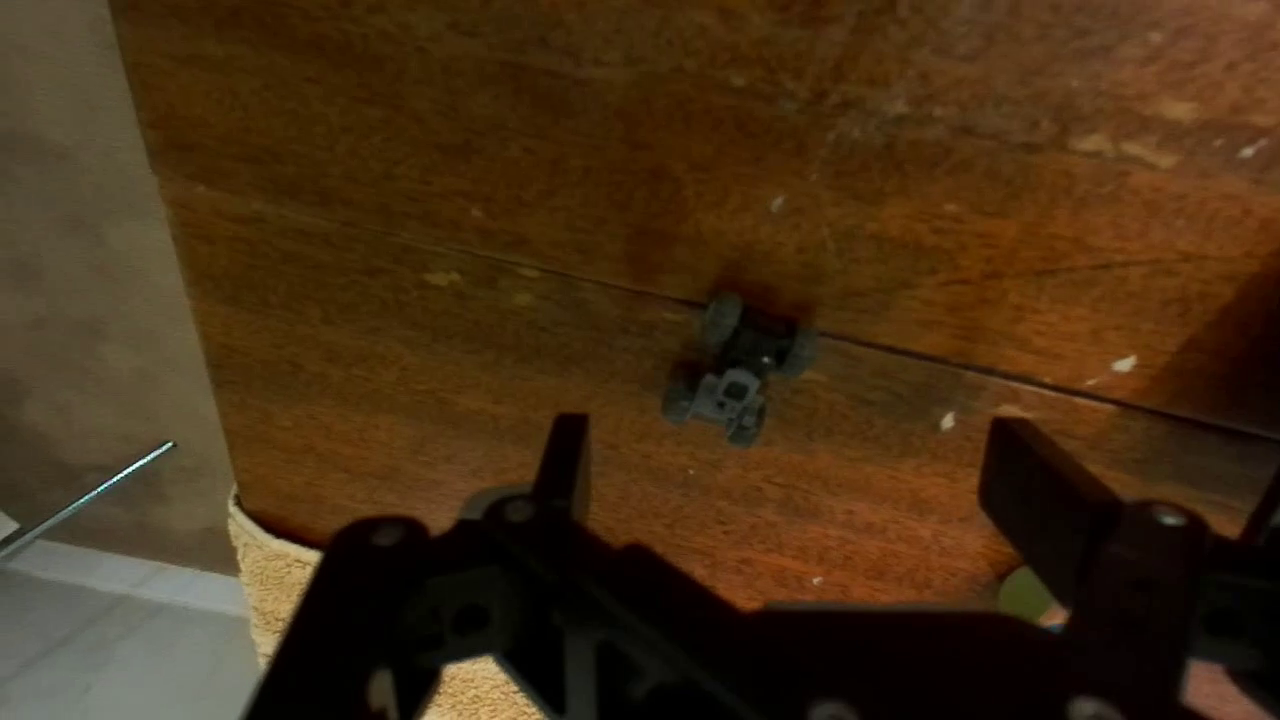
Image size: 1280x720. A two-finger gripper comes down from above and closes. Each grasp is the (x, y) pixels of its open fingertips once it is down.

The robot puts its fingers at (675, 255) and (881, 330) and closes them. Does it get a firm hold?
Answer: No

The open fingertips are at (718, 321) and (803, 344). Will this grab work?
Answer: No

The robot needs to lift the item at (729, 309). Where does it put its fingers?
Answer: [[629, 333], [833, 412]]

